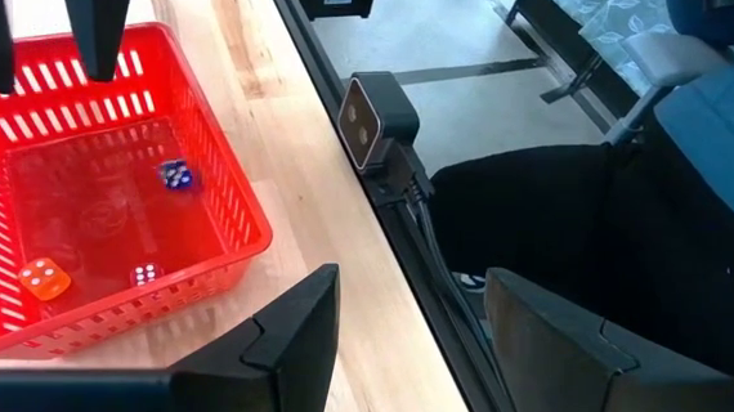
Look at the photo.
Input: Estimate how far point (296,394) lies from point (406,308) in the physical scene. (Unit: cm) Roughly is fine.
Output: Just about 17 centimeters.
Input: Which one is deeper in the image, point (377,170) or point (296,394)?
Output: That would be point (377,170).
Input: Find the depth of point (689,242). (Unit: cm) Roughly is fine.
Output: Around 43 centimeters.
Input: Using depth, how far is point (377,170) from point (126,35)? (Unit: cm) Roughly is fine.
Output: I'd say 16 centimeters.
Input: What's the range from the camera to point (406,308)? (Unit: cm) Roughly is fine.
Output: It's about 23 centimeters away.
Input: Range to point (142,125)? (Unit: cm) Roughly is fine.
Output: About 26 centimeters from the camera.
